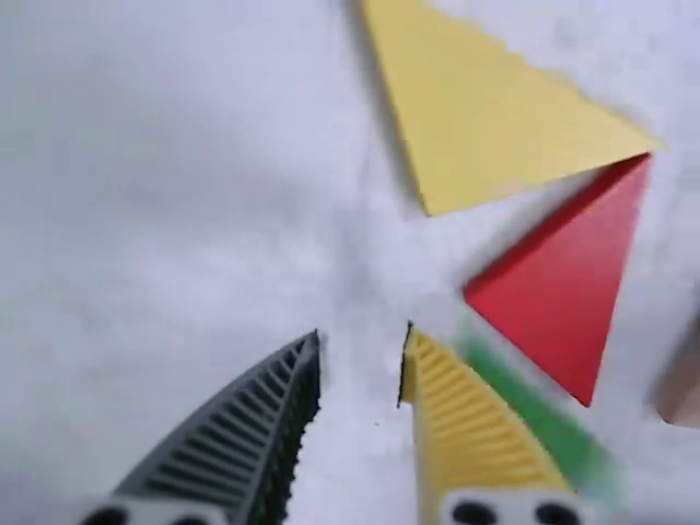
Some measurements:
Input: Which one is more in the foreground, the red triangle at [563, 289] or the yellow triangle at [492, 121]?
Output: yellow triangle
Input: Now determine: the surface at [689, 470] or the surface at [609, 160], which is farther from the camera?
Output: surface at [689, 470]
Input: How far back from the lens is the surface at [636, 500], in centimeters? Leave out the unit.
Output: 21.6
